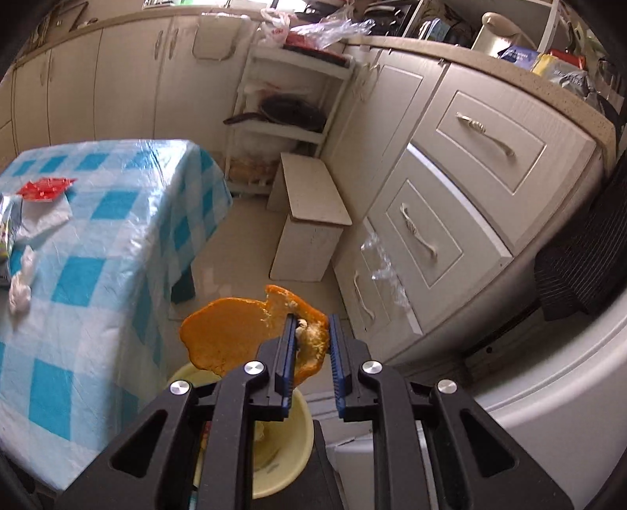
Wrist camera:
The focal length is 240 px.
(1) Give an estimate of the distance between the surface at column 259, row 102 and the surface at column 397, row 392.
Options: 175.5 centimeters | 100.0 centimeters
Solution: 100.0 centimeters
(2) What's the distance from my viewpoint to the surface at column 408, row 214?
Options: 44.6 centimeters | 93.7 centimeters | 196.7 centimeters | 21.2 centimeters
Solution: 44.6 centimeters
(3) If I'm looking through this camera, how far away is the surface at column 397, row 392?
Options: 6.2 centimeters | 11.4 centimeters
Solution: 6.2 centimeters
(4) ok so the surface at column 332, row 223 and the surface at column 339, row 176, which one is further away from the camera in this shot
Options: the surface at column 339, row 176 | the surface at column 332, row 223
Solution: the surface at column 339, row 176
(5) Where along the depth axis is the surface at column 293, row 157, counting from the camera?
Options: 46.4 centimeters | 79.1 centimeters | 27.2 centimeters
Solution: 79.1 centimeters
